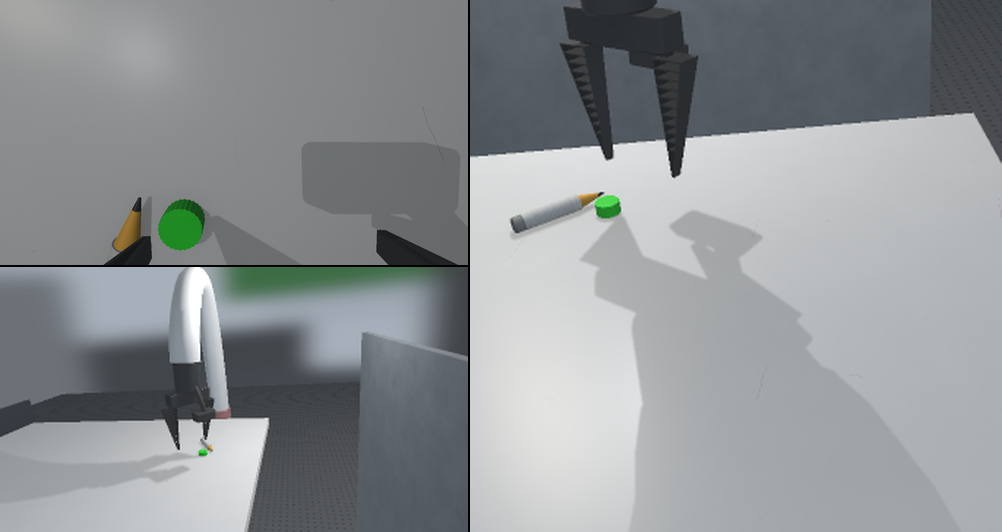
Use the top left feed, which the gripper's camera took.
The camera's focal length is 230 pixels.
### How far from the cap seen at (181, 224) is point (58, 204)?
8.0 centimeters

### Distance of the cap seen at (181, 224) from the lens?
13.1 centimeters

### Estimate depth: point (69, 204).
14.1 centimeters

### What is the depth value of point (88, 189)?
14.0 centimeters

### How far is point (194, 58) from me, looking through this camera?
13.1 centimeters

